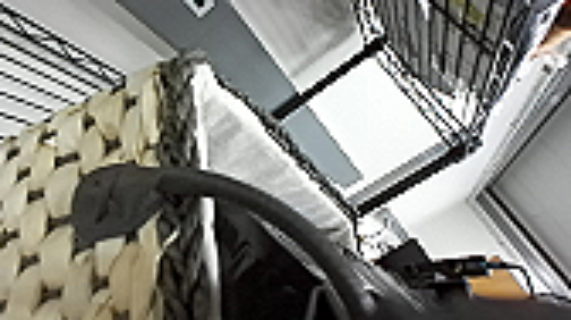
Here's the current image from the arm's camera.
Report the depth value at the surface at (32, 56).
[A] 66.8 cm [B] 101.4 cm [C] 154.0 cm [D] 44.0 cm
[D]
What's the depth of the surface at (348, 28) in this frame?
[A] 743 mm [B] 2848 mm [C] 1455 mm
[A]
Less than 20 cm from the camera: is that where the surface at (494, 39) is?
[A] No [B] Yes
[A]
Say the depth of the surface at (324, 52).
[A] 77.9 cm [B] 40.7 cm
[A]
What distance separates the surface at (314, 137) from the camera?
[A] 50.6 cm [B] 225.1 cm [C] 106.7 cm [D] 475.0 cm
[C]
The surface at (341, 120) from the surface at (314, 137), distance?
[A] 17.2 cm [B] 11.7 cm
[B]
